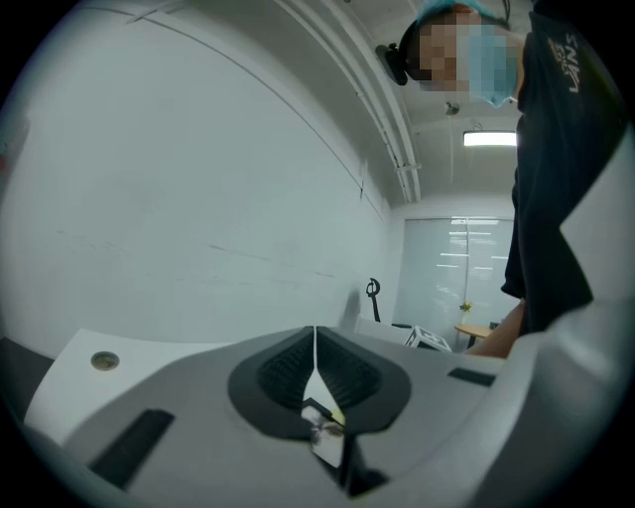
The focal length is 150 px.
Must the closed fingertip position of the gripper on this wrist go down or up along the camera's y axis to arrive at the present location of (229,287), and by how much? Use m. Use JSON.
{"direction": "down", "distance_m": 0.101}

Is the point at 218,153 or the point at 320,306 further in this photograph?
the point at 320,306

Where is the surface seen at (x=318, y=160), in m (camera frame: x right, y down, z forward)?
(0.016, -0.737, 1.060)

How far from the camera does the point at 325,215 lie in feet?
3.778

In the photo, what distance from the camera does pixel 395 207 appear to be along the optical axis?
8.277 feet

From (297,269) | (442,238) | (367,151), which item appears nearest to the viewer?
(297,269)

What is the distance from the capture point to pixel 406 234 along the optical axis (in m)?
2.329

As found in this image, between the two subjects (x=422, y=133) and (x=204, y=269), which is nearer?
(x=204, y=269)

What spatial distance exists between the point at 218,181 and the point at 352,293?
148.6 cm

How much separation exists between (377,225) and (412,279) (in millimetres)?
1032

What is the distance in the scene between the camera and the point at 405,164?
5.499ft

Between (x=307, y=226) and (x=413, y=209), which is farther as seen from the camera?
(x=413, y=209)

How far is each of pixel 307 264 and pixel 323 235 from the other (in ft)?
0.905

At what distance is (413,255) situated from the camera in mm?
2193

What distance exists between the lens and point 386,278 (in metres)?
2.339

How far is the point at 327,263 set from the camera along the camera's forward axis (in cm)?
119.7

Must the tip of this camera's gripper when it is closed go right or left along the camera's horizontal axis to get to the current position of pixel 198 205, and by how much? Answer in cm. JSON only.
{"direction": "left", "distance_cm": 50.3}

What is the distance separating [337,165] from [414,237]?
71.56 inches

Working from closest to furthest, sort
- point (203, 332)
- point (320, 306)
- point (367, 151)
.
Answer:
point (203, 332) → point (320, 306) → point (367, 151)

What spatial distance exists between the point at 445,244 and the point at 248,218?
265.5cm

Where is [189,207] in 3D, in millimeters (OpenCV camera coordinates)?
(-523, -191, 490)

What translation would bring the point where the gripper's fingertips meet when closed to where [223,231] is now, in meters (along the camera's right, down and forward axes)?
(-0.429, -0.156, 0.502)

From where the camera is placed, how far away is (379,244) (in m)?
2.125

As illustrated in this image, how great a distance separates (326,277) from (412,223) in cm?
203.7

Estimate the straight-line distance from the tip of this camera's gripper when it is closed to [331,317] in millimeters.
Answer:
1288

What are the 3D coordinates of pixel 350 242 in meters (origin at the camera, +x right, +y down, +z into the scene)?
(0.334, -0.117, 1.458)

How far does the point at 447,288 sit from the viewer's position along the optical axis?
1780mm
